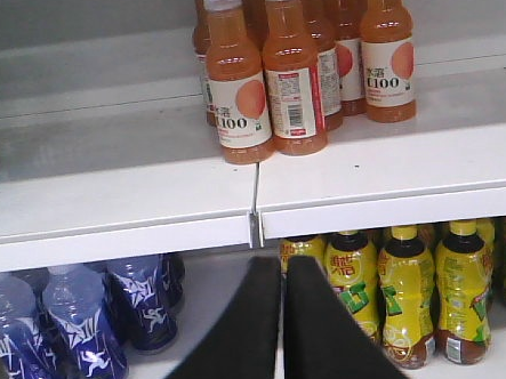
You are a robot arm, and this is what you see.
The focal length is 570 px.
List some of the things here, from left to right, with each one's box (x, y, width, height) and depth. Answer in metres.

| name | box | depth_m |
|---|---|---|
| dark blue bottle | [107, 256, 70, 97] | 0.811 |
| yellow bottle | [326, 231, 53, 110] | 0.703 |
| yellow bottle | [378, 225, 56, 144] | 0.677 |
| yellow bottle | [436, 219, 55, 145] | 0.672 |

